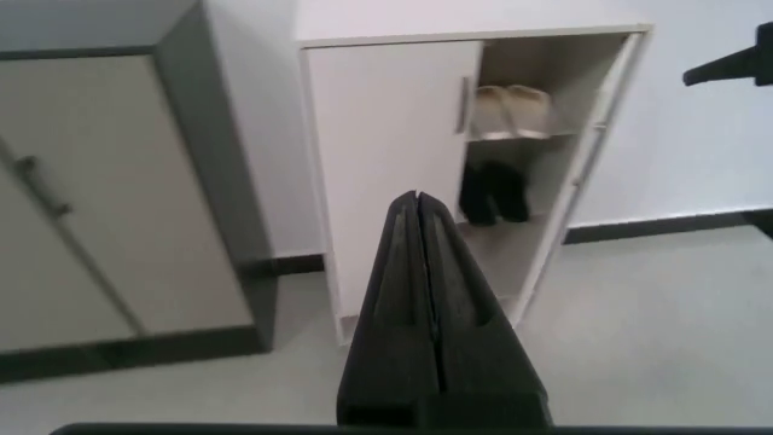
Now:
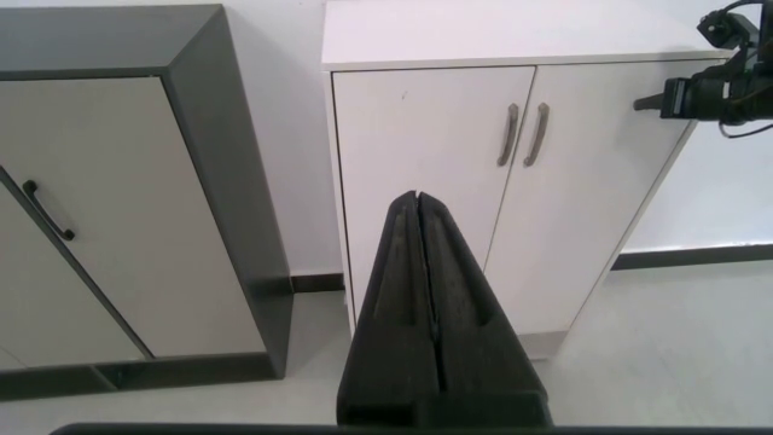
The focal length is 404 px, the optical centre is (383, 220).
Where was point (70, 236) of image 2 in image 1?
[66, 210]
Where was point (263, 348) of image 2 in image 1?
[251, 322]
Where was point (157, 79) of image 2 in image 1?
[145, 57]
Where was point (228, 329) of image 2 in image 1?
[217, 302]
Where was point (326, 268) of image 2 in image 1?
[308, 249]
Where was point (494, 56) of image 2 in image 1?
[444, 33]
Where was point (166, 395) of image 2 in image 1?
[158, 373]
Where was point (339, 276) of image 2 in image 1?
[320, 256]
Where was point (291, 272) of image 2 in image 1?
[276, 254]
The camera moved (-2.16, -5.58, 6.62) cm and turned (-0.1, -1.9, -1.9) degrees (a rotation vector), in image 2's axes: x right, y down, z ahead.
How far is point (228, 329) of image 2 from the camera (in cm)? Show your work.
In image 1: (217, 302)
Lens distortion: small
Corrected for the turn = (217, 302) rotated by (0.1, 1.9, 1.9) degrees = (230, 295)
Shift in y = 295 - 329 = -34 px
Pixels from centre = 295 - 220 = 75 px
Depth = (focal length * move down - pixels from centre * move ahead) / shift = (404 * (-5.58) - 75 * 6.62) / (-34) = (-2254.32 - 496.5) / (-34) = -2750.82 / (-34) = 80.9 cm
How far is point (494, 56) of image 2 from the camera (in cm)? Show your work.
In image 1: (444, 33)
Lens distortion: small
Corrected for the turn = (444, 33) rotated by (0.1, 1.9, 1.9) degrees = (464, 33)
Shift in x = 464 - 494 = -30 px
Pixels from centre = 464 - 383 = 81 px
Depth = (focal length * move right - pixels from centre * move ahead) / shift = (404 * (-2.16) - 81 * 6.62) / (-30) = (-872.64 - 536.22) / (-30) = -1408.86 / (-30) = 47.0 cm
